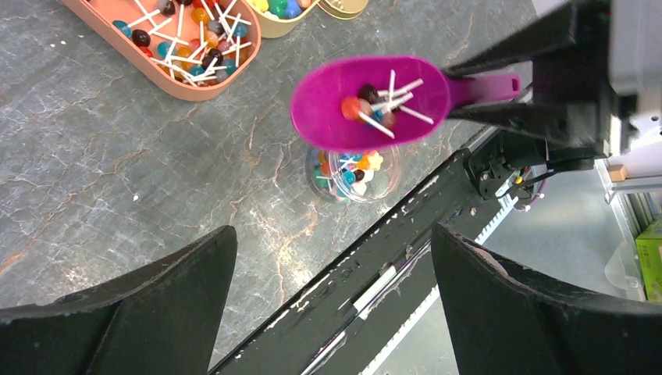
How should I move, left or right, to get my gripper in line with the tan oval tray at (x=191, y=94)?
Easy: left.
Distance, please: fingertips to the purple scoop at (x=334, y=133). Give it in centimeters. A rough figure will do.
Around 9cm, I'd say.
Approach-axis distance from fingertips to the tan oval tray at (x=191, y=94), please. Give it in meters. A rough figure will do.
Estimated 0.16m.
